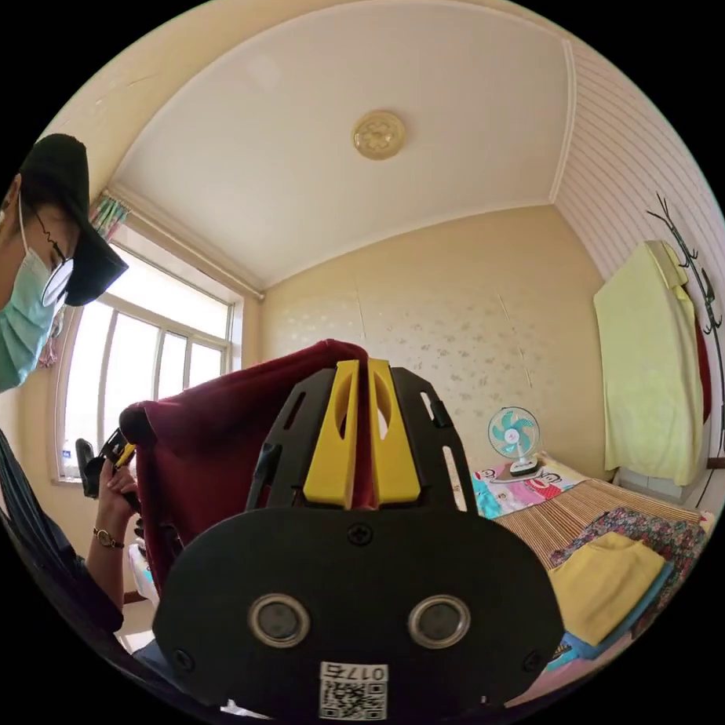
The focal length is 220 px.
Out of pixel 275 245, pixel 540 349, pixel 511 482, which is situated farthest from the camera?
pixel 275 245

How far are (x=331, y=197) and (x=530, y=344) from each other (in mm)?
2170

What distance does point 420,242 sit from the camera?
2023 millimetres

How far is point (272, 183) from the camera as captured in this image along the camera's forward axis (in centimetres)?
143.4

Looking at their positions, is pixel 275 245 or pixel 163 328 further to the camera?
pixel 275 245

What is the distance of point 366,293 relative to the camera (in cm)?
209.6

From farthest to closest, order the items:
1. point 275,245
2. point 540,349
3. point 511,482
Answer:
point 275,245 → point 540,349 → point 511,482

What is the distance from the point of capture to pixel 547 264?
1.555 m

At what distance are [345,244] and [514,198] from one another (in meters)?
1.985

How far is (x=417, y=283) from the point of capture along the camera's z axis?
6.404 feet

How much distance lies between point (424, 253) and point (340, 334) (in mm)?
1163

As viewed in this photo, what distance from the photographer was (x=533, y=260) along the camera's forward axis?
1.612 m

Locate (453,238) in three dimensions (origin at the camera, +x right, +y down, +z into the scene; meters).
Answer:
(0.919, -1.247, 1.917)

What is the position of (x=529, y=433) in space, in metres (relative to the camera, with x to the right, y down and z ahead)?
(1.096, 0.463, 1.159)

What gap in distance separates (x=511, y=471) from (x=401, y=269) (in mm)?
1956

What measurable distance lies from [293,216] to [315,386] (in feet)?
7.573

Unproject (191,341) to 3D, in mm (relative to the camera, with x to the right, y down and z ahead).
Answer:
(-1702, -209, 1787)

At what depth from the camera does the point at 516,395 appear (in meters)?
1.492

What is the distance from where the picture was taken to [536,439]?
43.89 inches

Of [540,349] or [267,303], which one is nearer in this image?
[540,349]

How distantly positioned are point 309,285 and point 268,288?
2.145 ft

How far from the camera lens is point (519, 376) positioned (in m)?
1.515

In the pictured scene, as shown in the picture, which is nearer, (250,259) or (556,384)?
(556,384)
